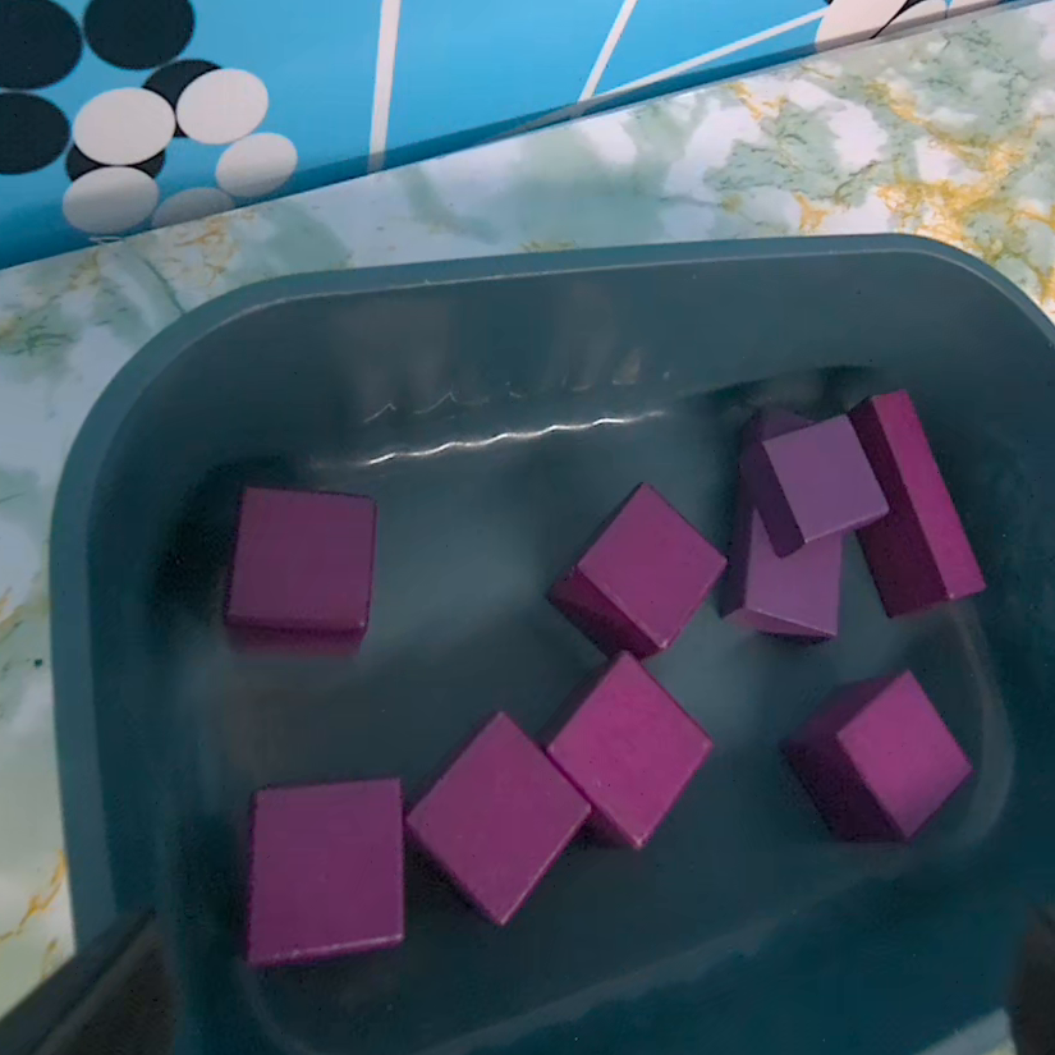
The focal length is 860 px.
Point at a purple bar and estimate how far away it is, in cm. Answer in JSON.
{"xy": [503, 810], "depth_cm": 18.3}
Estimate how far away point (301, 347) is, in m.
0.179
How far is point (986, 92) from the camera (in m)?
0.378
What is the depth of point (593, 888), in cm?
20.9
